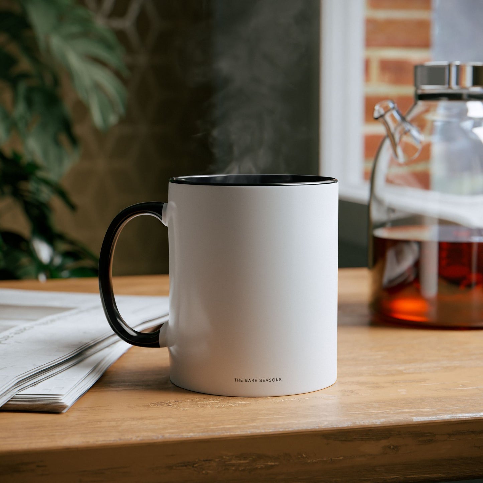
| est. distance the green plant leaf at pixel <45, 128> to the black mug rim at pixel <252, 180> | 26.5 inches |
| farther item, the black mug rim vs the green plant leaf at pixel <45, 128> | the green plant leaf |
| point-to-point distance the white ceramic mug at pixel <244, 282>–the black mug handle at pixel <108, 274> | 3.0 inches |
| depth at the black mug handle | 17.8 inches |
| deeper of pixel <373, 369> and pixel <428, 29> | pixel <428, 29> |
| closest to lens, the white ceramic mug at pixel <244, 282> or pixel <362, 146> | the white ceramic mug at pixel <244, 282> |
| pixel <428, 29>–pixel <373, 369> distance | 30.8 inches |
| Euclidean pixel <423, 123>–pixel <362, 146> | 25.0 inches |
